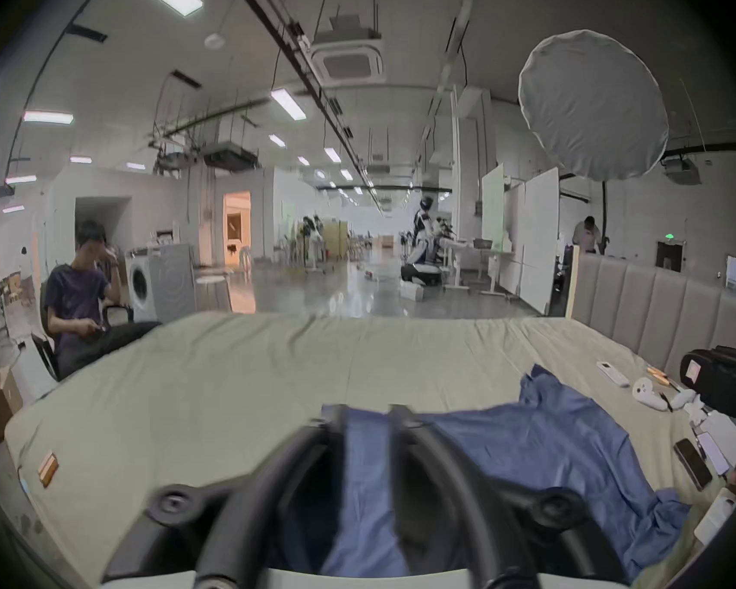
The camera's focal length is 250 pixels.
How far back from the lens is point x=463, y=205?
210.0 inches.
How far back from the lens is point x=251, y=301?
131.4 inches.
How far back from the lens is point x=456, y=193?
215.6 inches.
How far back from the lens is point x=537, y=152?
210.9 inches.
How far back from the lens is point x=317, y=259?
248.1 inches.
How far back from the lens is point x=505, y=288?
148.5 inches.
